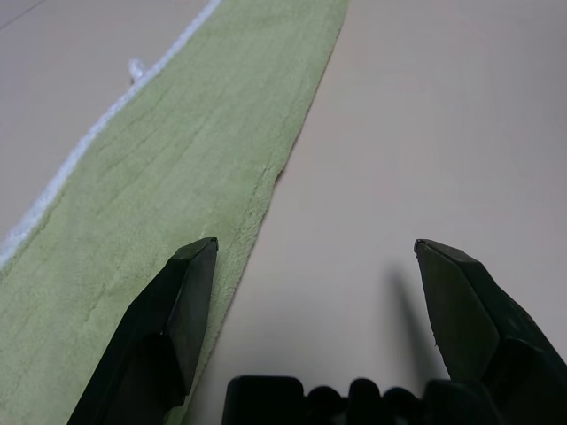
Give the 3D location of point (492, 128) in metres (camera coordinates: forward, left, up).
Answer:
(0.195, -0.118, 0.048)

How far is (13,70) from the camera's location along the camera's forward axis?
12.26 inches

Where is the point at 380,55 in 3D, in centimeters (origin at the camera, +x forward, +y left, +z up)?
(25.1, -7.0, 11.5)

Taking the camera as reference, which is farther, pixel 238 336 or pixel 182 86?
pixel 182 86

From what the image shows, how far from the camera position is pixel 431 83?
225mm

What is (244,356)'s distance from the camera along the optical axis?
14.1cm

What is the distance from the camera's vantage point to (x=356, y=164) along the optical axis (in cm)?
19.4

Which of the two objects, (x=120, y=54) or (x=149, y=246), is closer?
(x=149, y=246)

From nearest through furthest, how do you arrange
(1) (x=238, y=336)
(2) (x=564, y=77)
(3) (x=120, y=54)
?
(1) (x=238, y=336), (2) (x=564, y=77), (3) (x=120, y=54)

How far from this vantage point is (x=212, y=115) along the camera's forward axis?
218 millimetres

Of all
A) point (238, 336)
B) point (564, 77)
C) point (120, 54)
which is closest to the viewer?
point (238, 336)

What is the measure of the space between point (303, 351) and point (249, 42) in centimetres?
23.0

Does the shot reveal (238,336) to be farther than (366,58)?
No

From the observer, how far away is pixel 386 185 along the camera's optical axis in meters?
0.182

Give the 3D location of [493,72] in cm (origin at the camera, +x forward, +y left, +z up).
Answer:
(22.4, -13.6, 9.2)

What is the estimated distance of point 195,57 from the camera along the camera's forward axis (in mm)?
260

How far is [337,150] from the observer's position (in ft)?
0.661

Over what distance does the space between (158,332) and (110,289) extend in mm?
86

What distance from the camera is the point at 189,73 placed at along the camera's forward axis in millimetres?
247

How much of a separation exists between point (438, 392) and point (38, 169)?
0.255m

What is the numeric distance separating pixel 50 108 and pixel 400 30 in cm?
27.6

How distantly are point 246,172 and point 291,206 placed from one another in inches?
1.22

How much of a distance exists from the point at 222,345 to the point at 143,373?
70 mm
